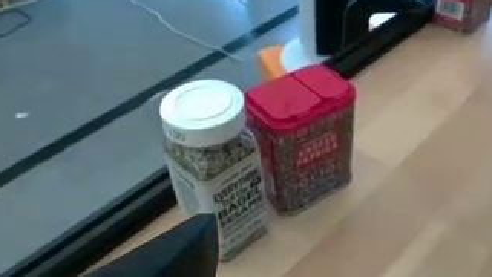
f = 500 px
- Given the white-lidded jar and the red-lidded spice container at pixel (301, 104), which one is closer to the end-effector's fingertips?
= white-lidded jar
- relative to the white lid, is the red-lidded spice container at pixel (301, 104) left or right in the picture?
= right
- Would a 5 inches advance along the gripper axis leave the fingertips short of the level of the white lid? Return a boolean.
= true
